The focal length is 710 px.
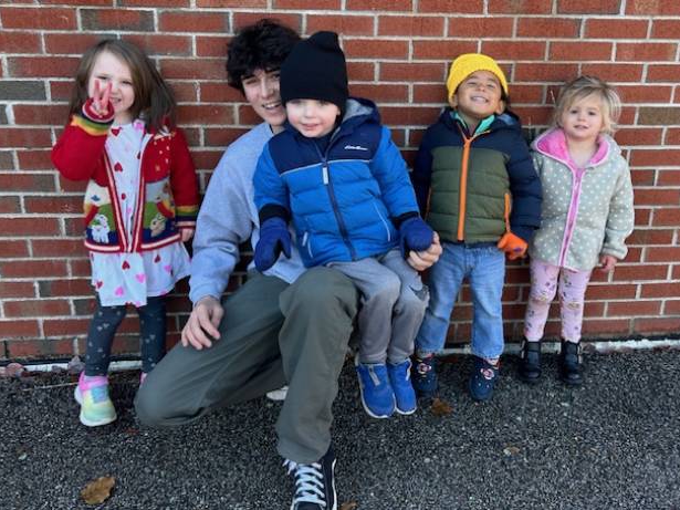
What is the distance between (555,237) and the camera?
3266mm

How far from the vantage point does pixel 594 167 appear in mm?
3163

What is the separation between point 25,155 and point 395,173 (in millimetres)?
1637

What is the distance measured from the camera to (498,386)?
133 inches

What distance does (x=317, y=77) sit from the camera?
104 inches

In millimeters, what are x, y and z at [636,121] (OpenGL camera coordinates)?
(1419, 641, -3384)

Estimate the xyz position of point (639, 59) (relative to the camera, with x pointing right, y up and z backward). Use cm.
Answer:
(139, 91, -329)

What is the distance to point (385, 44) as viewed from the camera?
3.13m

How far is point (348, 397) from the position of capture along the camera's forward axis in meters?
3.27

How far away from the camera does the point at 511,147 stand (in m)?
3.05

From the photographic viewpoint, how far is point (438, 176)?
310 cm

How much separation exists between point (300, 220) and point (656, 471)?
1737 millimetres

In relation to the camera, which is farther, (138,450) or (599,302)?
(599,302)

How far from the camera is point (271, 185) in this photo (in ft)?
9.37

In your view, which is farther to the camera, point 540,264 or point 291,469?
point 540,264

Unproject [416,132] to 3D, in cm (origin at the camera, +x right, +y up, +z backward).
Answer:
(36, 57, -330)

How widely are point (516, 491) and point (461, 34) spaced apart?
76.7 inches

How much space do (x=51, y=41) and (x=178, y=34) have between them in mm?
528

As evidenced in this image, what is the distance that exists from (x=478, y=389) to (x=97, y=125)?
1.99 meters

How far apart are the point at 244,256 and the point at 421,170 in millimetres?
931

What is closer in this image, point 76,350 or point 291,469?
point 291,469
